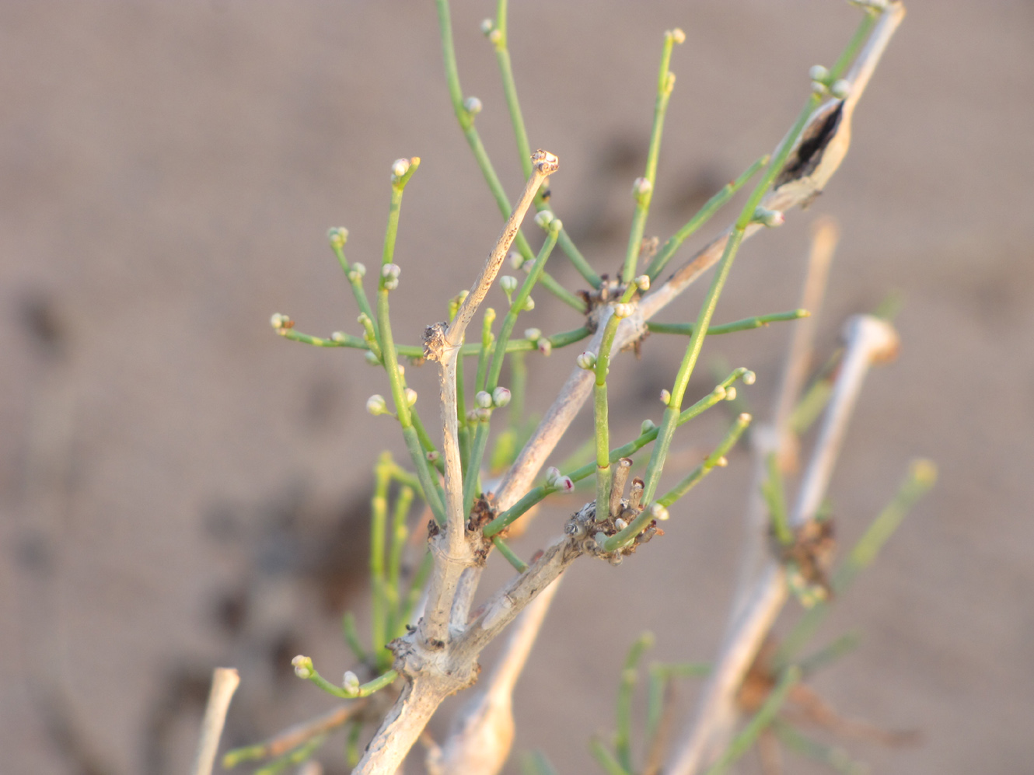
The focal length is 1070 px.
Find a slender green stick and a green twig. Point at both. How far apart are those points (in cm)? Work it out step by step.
Slender green stick: pixel (711, 301), depth ≈ 11.3 cm
Green twig: pixel (651, 155), depth ≈ 13.3 cm
Gap in the image plane ≈ 2.0 cm
Depth gap = 13.3 − 11.3 = 2.0 cm
Total distance = √(gap in the image plane² + depth gap²) = √(2.0² + 2.0²) = 2.8 cm
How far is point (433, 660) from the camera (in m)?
0.12
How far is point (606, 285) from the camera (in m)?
0.14
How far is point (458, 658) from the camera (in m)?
0.12
